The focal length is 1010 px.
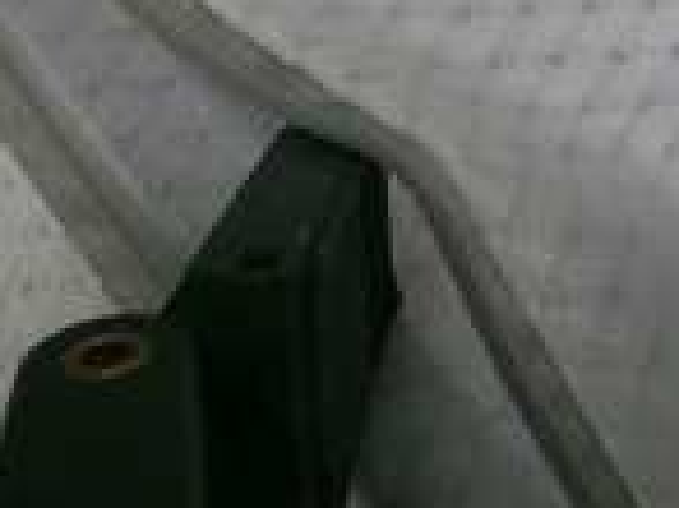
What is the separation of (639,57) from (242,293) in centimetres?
7.0

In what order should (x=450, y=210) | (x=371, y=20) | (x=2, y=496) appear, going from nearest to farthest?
1. (x=2, y=496)
2. (x=450, y=210)
3. (x=371, y=20)

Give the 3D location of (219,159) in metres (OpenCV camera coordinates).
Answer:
(-0.011, -0.009, 0.095)

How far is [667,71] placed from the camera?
119mm

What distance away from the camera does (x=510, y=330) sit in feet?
0.29

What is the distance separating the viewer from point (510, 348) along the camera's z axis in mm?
88

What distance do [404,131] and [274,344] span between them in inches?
1.10

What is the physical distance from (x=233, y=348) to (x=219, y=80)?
1.37 inches

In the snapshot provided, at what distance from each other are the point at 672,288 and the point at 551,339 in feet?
0.10

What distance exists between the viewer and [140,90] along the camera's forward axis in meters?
0.11

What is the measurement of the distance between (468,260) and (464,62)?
0.04m

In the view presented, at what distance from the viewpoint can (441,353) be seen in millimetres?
93

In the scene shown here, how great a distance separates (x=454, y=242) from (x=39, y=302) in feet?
0.14

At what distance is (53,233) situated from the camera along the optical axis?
0.11 m

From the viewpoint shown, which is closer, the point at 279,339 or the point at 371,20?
the point at 279,339

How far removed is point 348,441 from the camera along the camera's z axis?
8.1cm

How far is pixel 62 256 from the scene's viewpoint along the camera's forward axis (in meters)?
0.11

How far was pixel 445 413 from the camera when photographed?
0.09 meters

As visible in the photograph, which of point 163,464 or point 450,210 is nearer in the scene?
point 163,464

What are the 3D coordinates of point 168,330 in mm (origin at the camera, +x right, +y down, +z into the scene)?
(-11, 5, 72)

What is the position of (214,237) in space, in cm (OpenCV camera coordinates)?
(-0.9, -0.1, 7.6)

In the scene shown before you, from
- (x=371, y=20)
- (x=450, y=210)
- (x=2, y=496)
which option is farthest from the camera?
(x=371, y=20)

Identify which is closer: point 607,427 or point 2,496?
point 2,496
